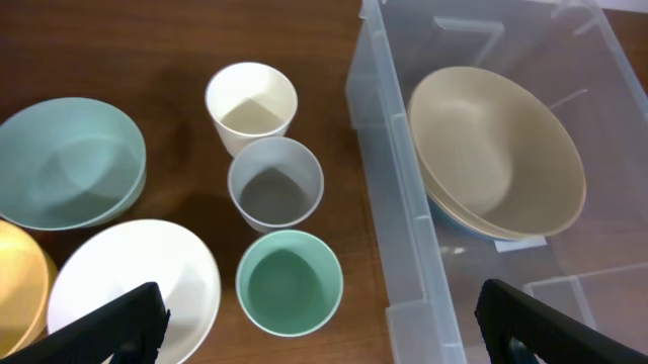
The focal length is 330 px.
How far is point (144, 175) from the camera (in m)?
0.295
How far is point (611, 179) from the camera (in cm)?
35.4
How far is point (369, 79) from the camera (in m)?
0.312
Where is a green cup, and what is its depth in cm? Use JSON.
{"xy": [289, 273], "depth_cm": 31.7}
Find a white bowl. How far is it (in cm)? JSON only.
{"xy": [145, 251], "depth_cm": 28.6}
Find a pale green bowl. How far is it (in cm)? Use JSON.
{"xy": [73, 150], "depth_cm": 31.6}
